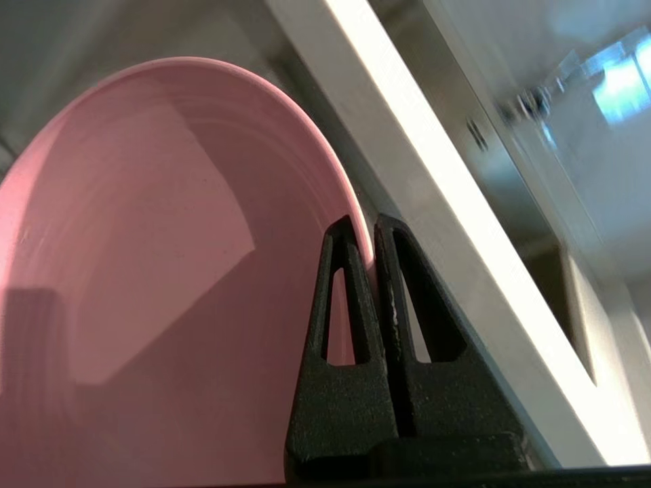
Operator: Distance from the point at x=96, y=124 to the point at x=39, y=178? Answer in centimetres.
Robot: 3.3
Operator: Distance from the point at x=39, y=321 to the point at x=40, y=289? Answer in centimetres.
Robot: 1.3
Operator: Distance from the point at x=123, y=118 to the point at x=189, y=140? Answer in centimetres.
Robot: 3.0
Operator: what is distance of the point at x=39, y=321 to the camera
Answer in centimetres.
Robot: 18.6
